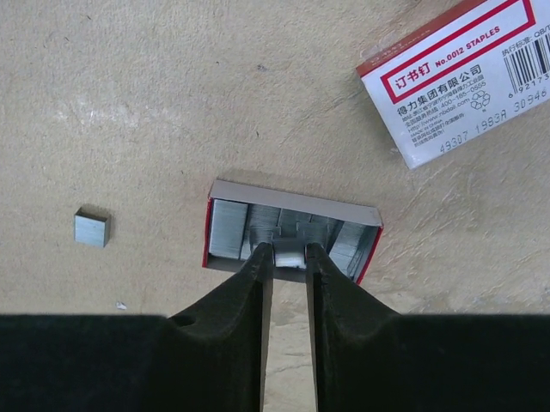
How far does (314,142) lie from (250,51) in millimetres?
39

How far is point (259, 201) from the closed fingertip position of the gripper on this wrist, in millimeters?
24

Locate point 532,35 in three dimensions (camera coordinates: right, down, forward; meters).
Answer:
(0.072, -0.048, 0.101)

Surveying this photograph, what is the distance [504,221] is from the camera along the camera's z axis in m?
0.15

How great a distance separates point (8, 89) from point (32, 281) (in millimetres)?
96

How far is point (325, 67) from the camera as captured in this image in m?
0.12

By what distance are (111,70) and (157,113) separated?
0.02 meters

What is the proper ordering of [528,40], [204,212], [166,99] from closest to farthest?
[528,40], [166,99], [204,212]

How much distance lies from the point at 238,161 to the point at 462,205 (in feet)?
0.30

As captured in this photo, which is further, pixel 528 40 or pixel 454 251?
pixel 454 251

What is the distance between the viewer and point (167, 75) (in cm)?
12.8

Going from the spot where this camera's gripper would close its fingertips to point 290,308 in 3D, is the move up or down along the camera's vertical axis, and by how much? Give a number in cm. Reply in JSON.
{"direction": "down", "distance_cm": 3.4}

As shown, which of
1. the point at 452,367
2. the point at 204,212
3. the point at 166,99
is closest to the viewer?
the point at 452,367

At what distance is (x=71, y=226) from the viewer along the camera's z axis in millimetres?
165

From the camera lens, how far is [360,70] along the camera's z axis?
0.379ft

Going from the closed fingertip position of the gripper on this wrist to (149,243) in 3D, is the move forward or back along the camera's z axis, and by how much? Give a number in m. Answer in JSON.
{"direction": "forward", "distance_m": 0.019}

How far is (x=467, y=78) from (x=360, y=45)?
3.5 centimetres

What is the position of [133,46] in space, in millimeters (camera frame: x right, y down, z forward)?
(-46, -52, 124)

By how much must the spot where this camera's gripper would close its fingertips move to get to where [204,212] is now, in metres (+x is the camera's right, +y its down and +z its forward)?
(-0.035, -0.015, 0.009)

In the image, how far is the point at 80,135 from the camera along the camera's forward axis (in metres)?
0.14

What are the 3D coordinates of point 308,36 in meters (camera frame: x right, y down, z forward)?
(0.011, -0.054, 0.119)

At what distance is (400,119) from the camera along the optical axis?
0.383 feet

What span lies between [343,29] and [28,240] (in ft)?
0.52

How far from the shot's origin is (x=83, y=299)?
19.1cm

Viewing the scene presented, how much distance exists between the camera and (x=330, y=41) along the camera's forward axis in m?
0.12

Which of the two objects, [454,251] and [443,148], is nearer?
[443,148]

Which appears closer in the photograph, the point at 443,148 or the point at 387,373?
the point at 387,373
